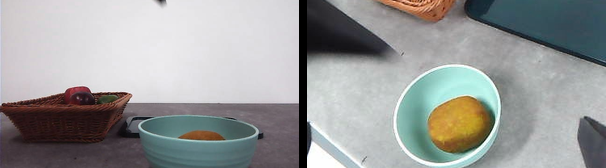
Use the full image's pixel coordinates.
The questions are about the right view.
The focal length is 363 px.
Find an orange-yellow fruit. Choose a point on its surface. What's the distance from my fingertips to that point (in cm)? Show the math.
Where the fingertips would meet: at (447, 129), depth ~ 12.3 cm
Orange-yellow fruit: at (460, 123), depth ~ 38.9 cm
Ahead = object depth - fingertip depth = 38.9 - 12.3 = 26.6 cm
Right of the fingertips ~ 1.6 cm
Down from the fingertips ~ 5.8 cm
Total distance = sqrt(ahead**2 + right**2 + down**2) = sqrt(26.6**2 + 1.6**2 + 5.8**2) = 27.3 cm
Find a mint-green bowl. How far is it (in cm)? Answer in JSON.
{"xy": [410, 127], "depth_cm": 41.5}
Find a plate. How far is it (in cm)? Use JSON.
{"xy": [582, 6], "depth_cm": 48.5}
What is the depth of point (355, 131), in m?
0.476
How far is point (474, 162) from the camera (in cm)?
40.6
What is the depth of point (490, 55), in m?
0.486
